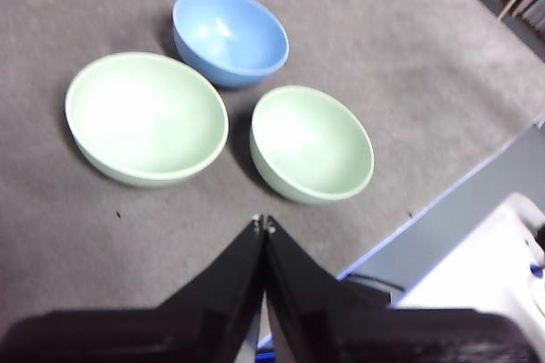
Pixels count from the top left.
gripper-frame in-plane end effector move to the blue bowl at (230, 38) (millimeters; use signs: + is right and down) = [-42, -19]
the blue bowl axial distance ahead of gripper (millimeters) = 424
